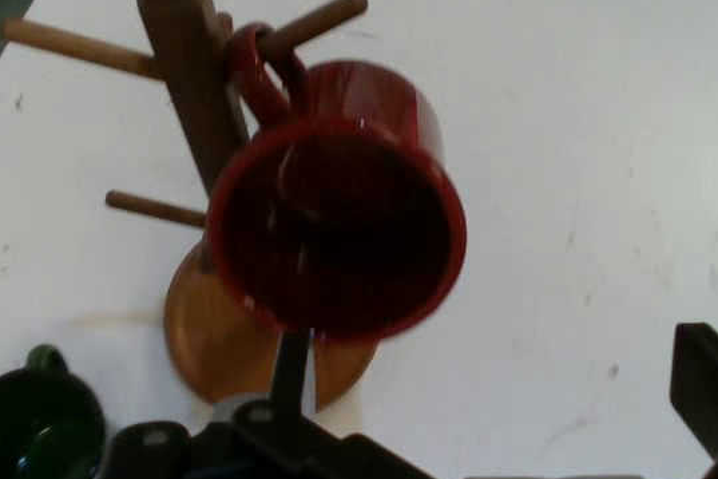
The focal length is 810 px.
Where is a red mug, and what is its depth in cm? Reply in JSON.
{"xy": [336, 220], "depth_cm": 39.2}
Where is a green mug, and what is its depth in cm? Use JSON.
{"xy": [27, 438], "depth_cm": 51.5}
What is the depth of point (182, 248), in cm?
59.5
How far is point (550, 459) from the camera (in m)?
0.50
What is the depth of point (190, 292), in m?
0.55
